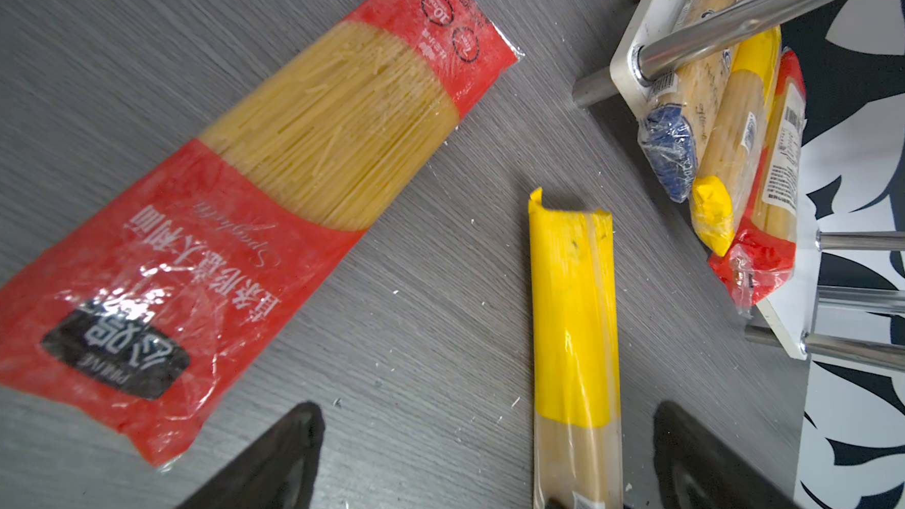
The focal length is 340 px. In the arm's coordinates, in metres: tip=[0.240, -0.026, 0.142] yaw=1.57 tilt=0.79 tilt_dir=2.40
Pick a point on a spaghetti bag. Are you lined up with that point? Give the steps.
Spaghetti bag: at (135, 321)
Where the gripper would land if lowered vertically: (352, 339)
Gap right in the image ~ -0.088 m
Gap up in the image ~ 0.022 m
Image right, in the arm's axes = (cos(yaw), sin(yaw)) = (cos(1.57), sin(1.57)) = (0.001, 1.000)
Image up, in the arm's axes = (-sin(yaw), cos(yaw)) = (-1.000, 0.001)
Move = gap right * image right + gap up * image up = -0.088 * (0.001, 1.000) + 0.022 * (-1.000, 0.001) = (-0.022, -0.088) m
Target = tip + move = (0.240, -0.026) + (-0.022, -0.088) = (0.218, -0.114) m
Length of the move = sqrt((-0.022)**2 + (-0.088)**2) = 0.091 m
Lined up (within 0.02 m)? 0.091 >= 0.02, so no
